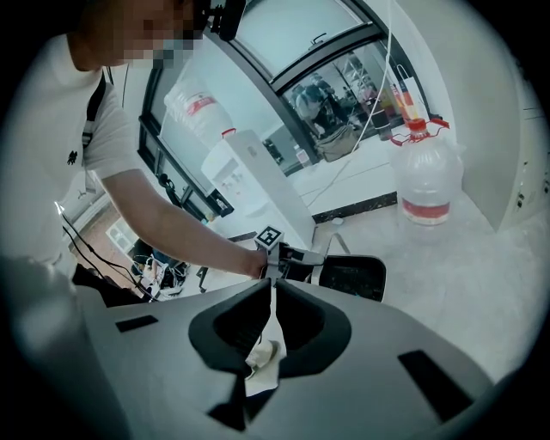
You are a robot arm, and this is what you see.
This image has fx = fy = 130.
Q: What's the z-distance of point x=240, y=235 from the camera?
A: Somewhere near 146 cm.
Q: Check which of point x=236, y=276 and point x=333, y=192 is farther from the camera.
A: That's point x=236, y=276.
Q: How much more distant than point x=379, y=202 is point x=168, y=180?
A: By about 41 cm.
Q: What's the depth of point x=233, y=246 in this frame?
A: I'd estimate 30 cm.
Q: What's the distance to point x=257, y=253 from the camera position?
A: Roughly 33 cm from the viewpoint.
